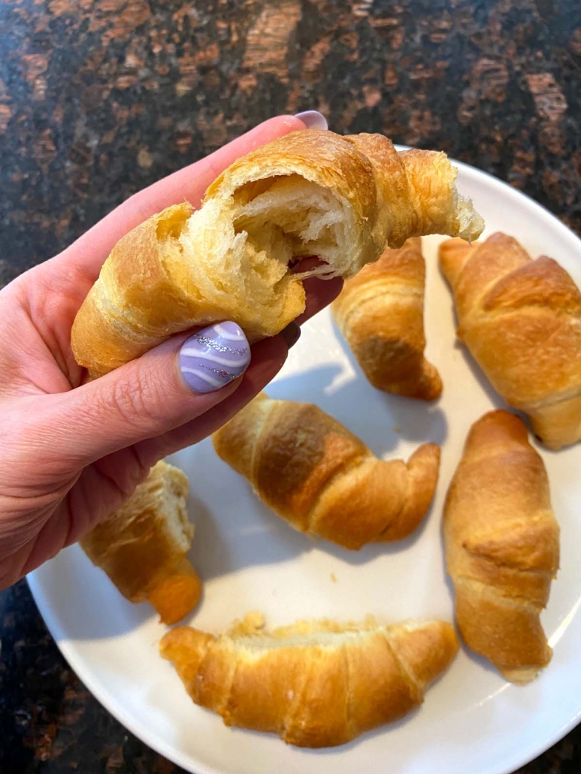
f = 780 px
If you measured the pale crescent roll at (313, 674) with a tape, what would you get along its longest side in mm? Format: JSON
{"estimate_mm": 97}
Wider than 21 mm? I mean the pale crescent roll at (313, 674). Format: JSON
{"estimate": true}
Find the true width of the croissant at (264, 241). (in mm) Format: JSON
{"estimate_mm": 41}
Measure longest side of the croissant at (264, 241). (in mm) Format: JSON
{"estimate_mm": 103}
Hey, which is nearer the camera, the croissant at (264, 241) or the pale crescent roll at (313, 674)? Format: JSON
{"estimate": "croissant"}
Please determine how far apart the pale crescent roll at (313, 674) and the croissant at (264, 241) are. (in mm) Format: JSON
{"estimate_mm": 160}
